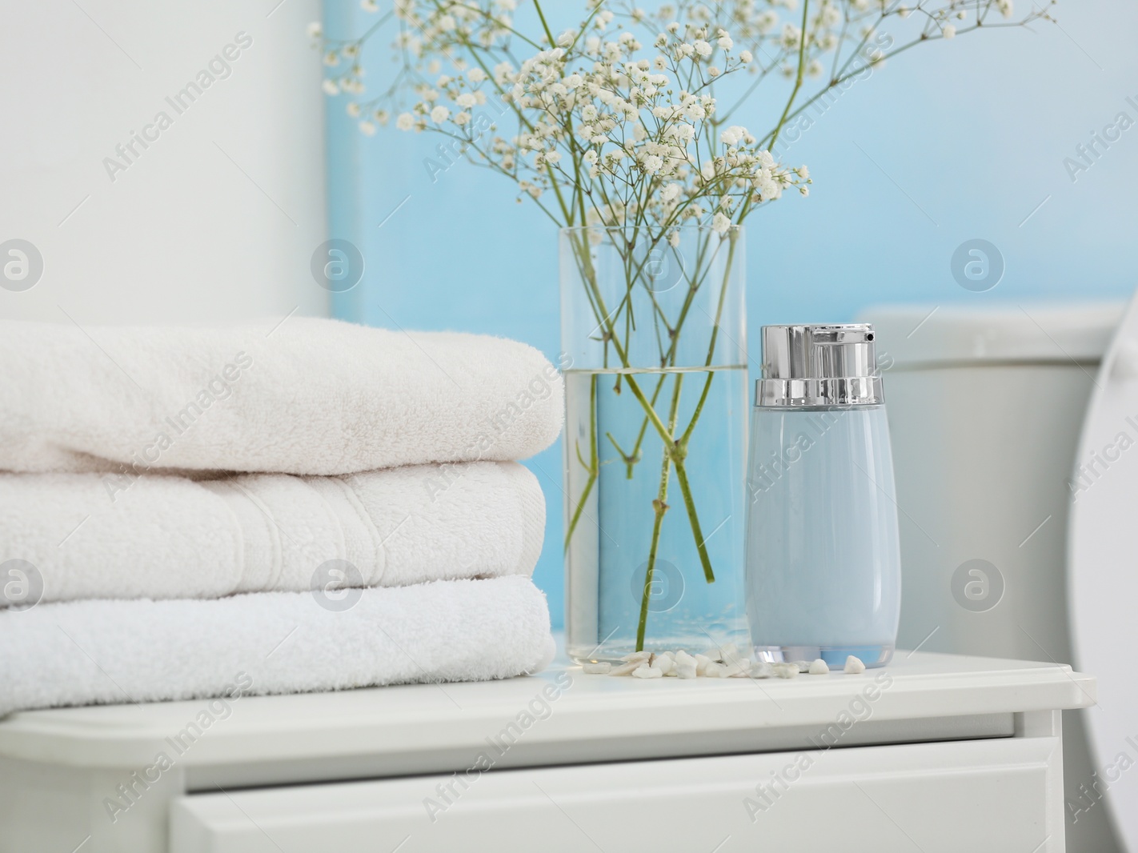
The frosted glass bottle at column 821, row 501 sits 80.9 cm from the camera.
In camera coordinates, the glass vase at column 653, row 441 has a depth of 84.6 cm.
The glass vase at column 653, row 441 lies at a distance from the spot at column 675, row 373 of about 3.5 cm.
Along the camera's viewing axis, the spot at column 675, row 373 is 84.8 cm out.
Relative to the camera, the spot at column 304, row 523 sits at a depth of 76.4 cm.
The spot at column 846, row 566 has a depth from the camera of 80.5 cm.
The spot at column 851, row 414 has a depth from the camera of 81.3 cm.
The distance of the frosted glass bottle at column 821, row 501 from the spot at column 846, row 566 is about 3.2 cm.
